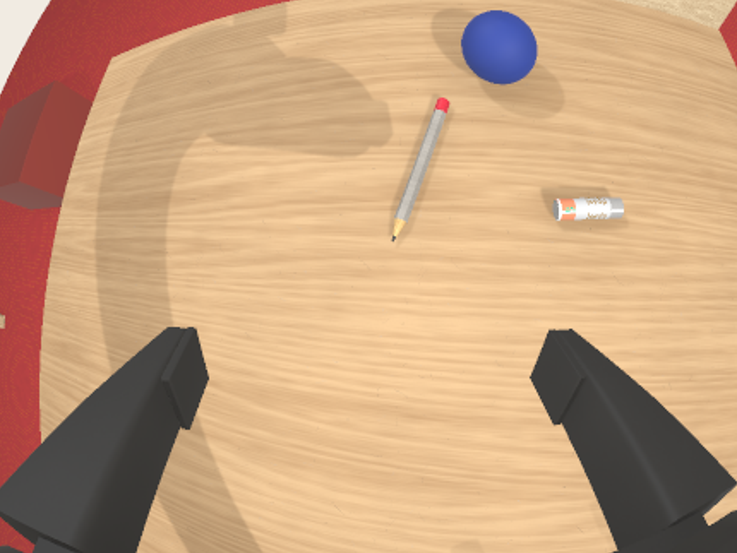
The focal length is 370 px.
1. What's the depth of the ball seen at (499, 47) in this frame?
Around 20.2 cm
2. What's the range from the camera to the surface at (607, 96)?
Around 23.0 cm
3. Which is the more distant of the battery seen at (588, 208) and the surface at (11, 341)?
The surface at (11, 341)
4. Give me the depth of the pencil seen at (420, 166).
Around 24.4 cm
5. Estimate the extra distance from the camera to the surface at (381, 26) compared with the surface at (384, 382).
Around 4.0 cm
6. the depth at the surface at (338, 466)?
Around 23.6 cm
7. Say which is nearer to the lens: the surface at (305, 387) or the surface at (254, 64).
The surface at (305, 387)
